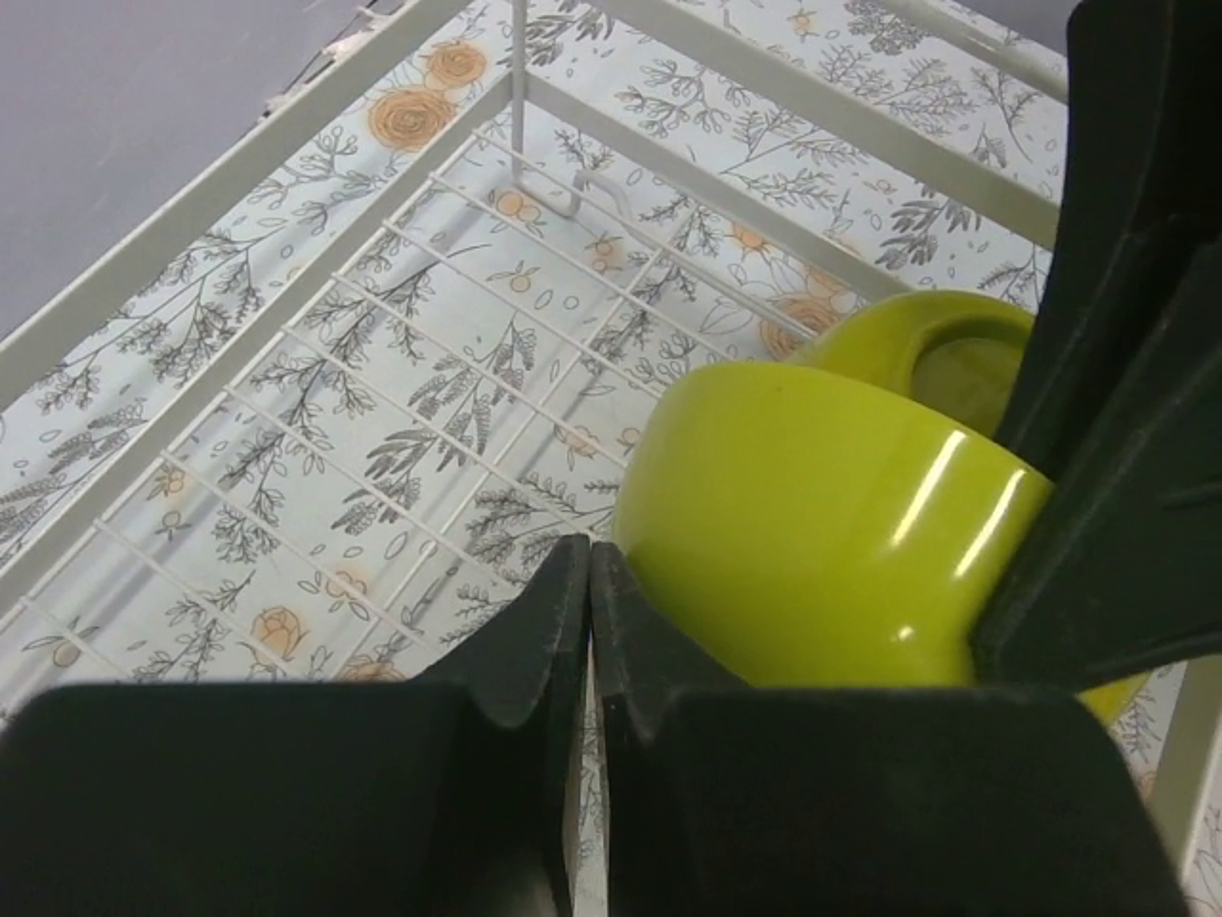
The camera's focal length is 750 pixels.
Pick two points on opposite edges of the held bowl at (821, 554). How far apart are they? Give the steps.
Actual size: about 8.1 cm
Opposite edges: (621, 489), (1049, 489)
Size in pixels = 1049 - 621 = 428 px
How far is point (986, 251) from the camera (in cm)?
34.0
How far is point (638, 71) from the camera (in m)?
0.36
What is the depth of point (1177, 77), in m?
0.12
